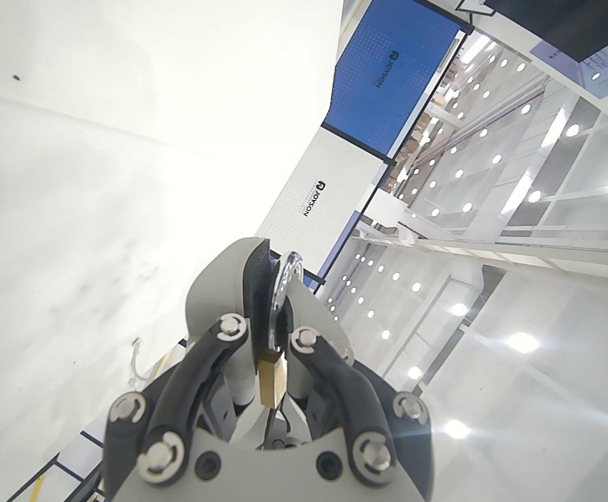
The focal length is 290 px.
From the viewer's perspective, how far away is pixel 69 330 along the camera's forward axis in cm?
16.8

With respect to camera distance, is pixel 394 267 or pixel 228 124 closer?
pixel 228 124

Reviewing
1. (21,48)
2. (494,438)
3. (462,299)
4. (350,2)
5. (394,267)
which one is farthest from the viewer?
(394,267)

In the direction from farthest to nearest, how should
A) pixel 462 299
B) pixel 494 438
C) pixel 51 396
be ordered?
pixel 462 299, pixel 494 438, pixel 51 396

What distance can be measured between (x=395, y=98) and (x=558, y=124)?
595.1 cm

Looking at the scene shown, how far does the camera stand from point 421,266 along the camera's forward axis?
30.335 ft

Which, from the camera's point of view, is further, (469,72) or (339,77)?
(469,72)

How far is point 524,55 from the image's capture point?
9.937 feet

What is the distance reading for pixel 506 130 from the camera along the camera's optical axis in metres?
8.22

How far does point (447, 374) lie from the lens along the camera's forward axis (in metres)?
7.67

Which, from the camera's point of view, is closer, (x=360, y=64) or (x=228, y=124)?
(x=228, y=124)

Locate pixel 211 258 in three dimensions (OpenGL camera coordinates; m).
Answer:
(-0.136, -0.010, -0.414)

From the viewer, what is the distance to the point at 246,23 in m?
0.17

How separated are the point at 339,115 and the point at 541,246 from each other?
20.138ft

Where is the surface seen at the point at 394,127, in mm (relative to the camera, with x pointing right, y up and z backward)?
(973, 1333, -3263)

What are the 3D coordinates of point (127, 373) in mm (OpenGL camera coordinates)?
(-234, -162, -351)

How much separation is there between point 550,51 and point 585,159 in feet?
17.82

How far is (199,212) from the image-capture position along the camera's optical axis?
0.27 meters

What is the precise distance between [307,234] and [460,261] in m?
6.74

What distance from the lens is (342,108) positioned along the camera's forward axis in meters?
3.28

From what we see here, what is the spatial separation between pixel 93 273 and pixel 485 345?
8664mm

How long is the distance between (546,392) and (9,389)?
805.7cm

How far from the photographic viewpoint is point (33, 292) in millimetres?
124
